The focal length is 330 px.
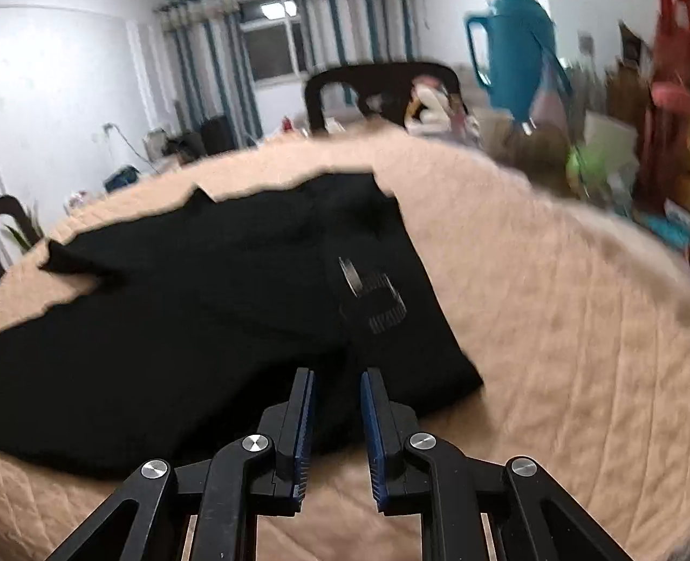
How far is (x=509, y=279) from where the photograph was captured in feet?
0.749

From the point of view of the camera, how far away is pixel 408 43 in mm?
3460

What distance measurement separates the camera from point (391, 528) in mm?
107

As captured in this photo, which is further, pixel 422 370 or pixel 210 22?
pixel 210 22

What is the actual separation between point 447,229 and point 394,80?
1.952 feet

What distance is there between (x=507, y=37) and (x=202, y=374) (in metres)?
0.683

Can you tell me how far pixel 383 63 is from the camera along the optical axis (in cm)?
67.6

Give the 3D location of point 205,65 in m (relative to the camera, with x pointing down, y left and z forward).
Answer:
(-2.764, 1.735, 3.305)

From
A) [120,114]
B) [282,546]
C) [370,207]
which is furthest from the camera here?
[120,114]

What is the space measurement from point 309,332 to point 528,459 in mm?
139

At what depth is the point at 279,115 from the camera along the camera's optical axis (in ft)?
12.754

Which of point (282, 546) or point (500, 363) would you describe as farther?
point (500, 363)

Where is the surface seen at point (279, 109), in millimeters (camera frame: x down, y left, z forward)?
(-2232, 829, 3848)

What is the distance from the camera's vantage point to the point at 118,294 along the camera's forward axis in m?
0.263

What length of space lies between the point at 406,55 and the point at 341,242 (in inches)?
175.61

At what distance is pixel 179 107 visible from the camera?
3.557 metres

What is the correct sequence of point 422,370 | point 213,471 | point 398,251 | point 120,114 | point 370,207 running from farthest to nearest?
point 120,114 > point 370,207 > point 398,251 > point 422,370 > point 213,471

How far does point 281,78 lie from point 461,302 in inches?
174.00

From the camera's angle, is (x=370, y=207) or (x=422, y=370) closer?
(x=422, y=370)

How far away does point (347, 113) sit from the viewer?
3521 millimetres

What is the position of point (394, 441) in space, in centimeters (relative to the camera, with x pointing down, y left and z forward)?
(4.1, -1.3, 7.7)

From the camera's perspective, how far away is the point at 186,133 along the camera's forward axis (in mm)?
3244

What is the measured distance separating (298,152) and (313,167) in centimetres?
13.0
